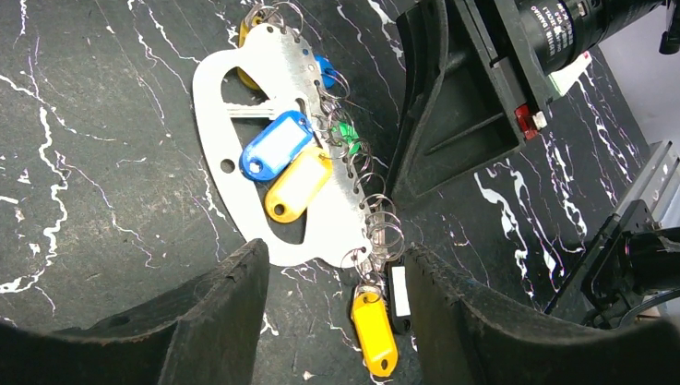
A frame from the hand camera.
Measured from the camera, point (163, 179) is 19 centimetres away.
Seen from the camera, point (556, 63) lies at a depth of 23 centimetres.
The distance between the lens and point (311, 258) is 22 centimetres.
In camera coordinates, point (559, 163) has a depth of 41 centimetres.
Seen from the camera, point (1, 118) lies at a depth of 16 centimetres.
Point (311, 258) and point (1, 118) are 15 centimetres apart.
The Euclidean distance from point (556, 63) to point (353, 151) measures 13 centimetres.
